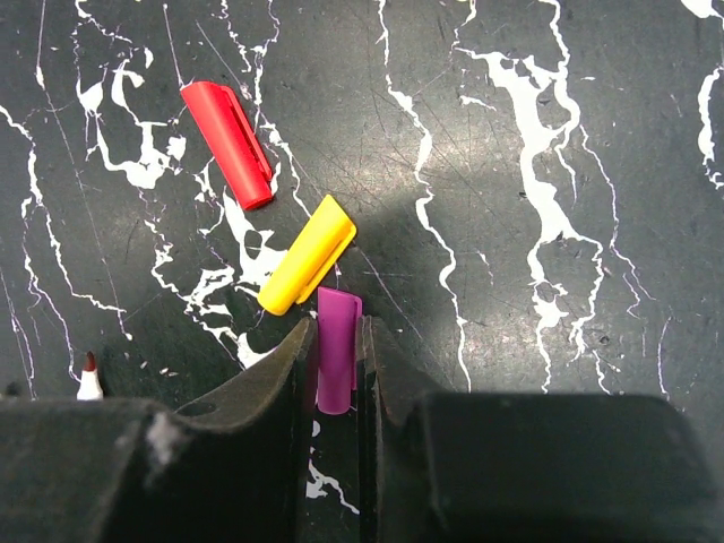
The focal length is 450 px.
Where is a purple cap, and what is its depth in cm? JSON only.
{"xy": [337, 311], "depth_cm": 14.3}
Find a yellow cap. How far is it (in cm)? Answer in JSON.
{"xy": [308, 255], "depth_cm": 14.1}
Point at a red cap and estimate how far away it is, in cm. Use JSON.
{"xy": [227, 128], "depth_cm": 13.8}
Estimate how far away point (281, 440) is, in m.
0.06
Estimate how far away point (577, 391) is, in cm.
15.0
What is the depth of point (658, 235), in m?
0.14
